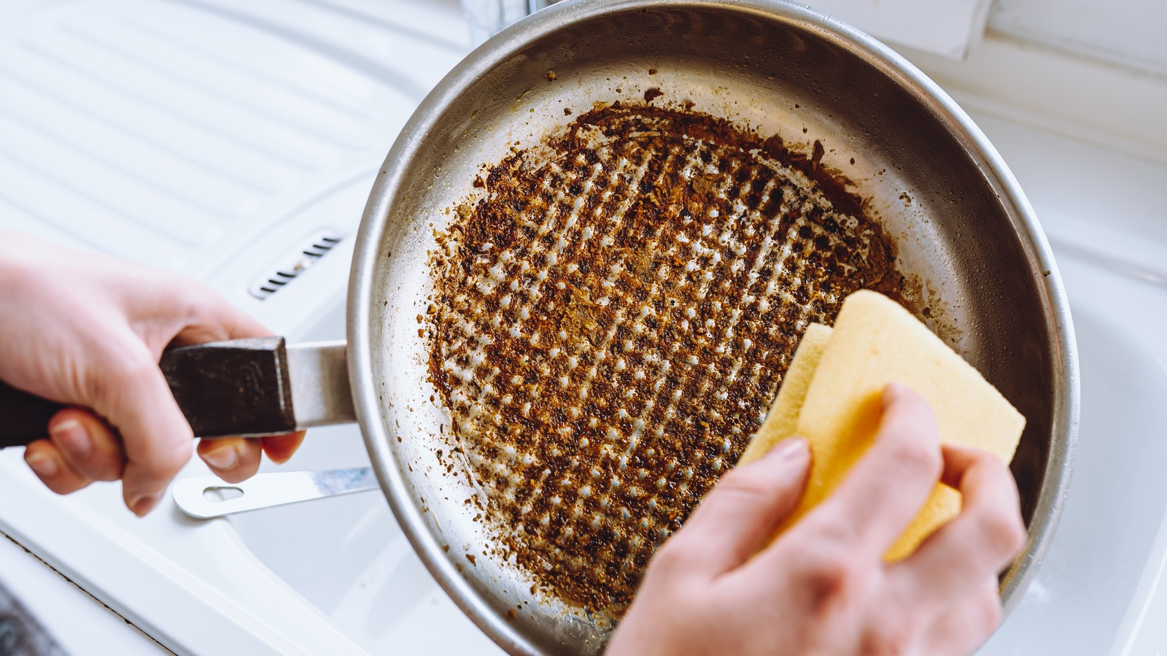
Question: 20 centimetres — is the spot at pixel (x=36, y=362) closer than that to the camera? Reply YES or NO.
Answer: NO

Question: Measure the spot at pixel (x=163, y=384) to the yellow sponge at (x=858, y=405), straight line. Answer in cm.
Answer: Around 24.8 centimetres

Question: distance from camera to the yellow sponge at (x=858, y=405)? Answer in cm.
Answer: Around 28.8 centimetres

